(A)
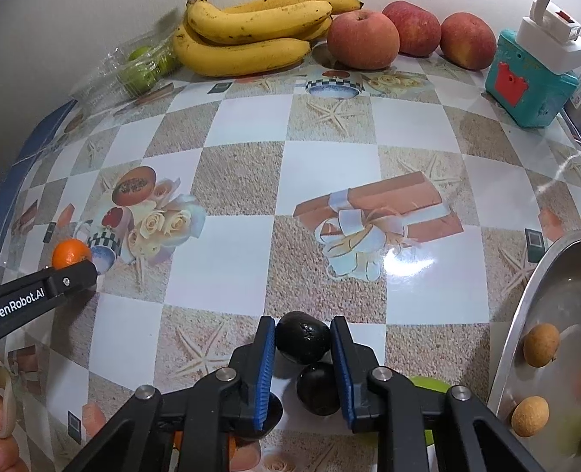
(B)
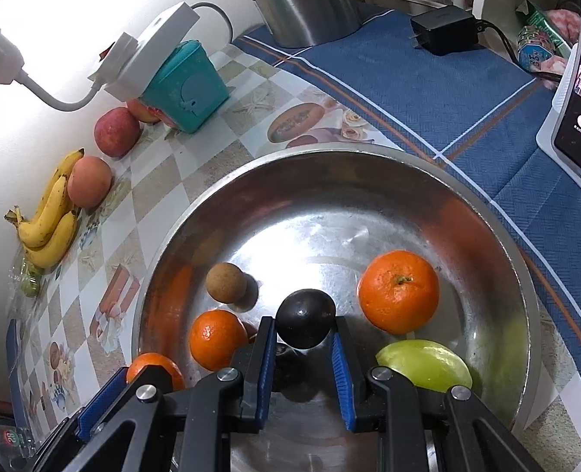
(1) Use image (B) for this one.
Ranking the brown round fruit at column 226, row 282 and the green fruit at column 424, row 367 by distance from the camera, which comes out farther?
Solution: the brown round fruit
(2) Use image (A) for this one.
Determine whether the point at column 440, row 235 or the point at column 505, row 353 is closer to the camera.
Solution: the point at column 505, row 353
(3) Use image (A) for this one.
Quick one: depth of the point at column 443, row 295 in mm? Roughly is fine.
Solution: 128 millimeters
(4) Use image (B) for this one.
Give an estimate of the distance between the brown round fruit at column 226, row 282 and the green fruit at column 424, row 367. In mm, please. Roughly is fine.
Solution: 116 millimeters
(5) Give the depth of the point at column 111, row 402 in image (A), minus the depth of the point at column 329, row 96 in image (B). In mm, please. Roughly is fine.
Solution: -85 millimeters
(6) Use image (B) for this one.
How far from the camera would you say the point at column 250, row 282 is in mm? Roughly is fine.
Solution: 170 millimeters
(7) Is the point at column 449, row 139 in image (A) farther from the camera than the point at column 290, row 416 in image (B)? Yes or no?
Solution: yes
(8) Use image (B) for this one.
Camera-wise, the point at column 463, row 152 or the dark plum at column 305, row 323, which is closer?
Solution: the dark plum at column 305, row 323
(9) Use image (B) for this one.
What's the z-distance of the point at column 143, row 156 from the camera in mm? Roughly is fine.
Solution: 294 millimeters
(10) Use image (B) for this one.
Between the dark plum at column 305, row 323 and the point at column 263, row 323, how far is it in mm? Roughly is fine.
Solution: 19 millimeters
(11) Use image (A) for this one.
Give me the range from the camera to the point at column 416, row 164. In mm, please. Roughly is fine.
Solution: 165 millimeters
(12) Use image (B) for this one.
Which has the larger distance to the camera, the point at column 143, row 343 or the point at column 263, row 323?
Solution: the point at column 143, row 343
